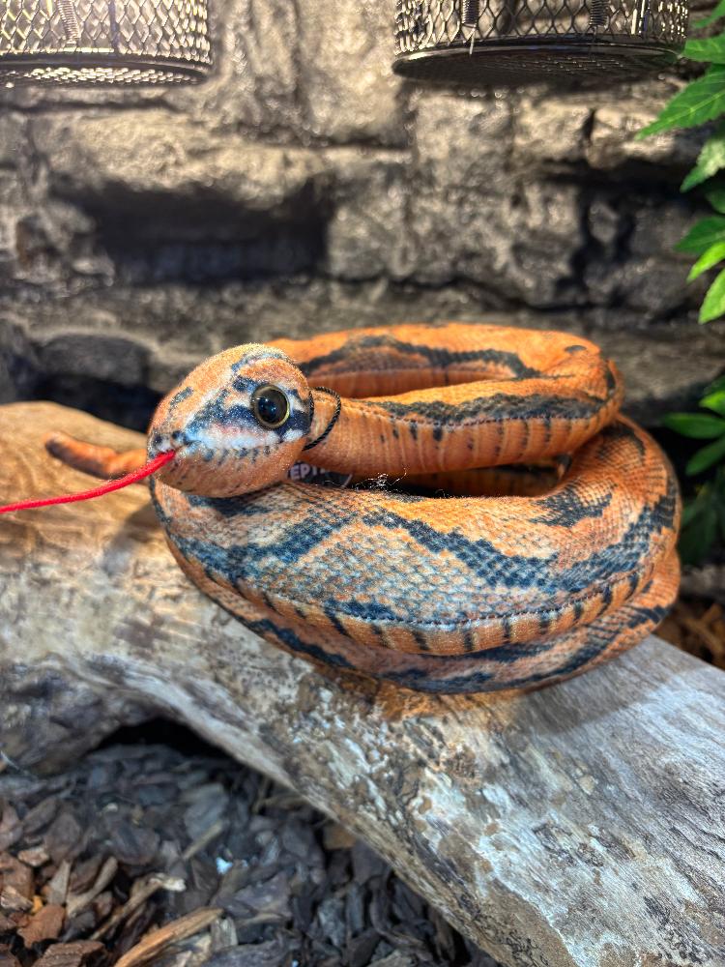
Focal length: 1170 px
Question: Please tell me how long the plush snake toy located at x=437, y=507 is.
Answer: 29.0 cm

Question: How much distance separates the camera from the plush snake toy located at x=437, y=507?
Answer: 53.6 cm

